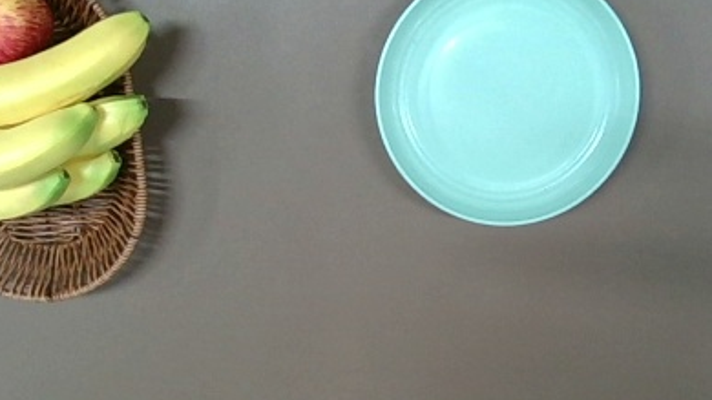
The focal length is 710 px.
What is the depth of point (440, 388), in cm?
62.5
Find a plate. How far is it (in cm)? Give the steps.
Location: (508, 77)
Opposite edges: (415, 0), (600, 185)
Size in pixels = √((600 - 415)² + (185 - 0)²) = 262 px
Physical size ≈ 20.2 cm
Distance from the camera = focal length × physical size / size in pixels = 710 × 20.2 / 262 = 54.7 cm
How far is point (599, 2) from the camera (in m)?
0.519
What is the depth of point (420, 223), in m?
0.590
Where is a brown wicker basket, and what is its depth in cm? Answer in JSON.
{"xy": [57, 252], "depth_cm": 59.7}
